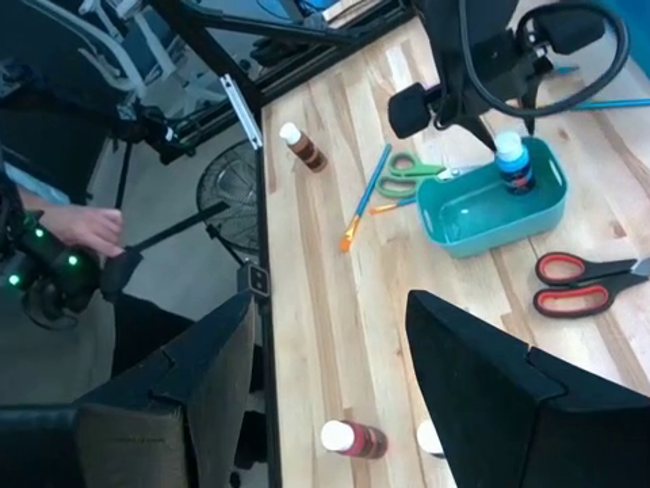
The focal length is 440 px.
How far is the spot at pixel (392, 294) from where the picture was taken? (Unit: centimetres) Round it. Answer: Around 58 centimetres
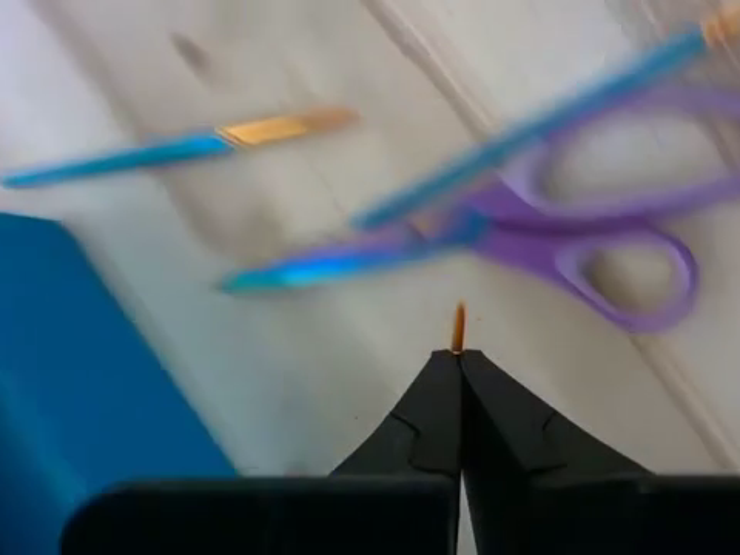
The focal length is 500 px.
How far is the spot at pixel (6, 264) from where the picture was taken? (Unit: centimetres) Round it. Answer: Around 21 centimetres
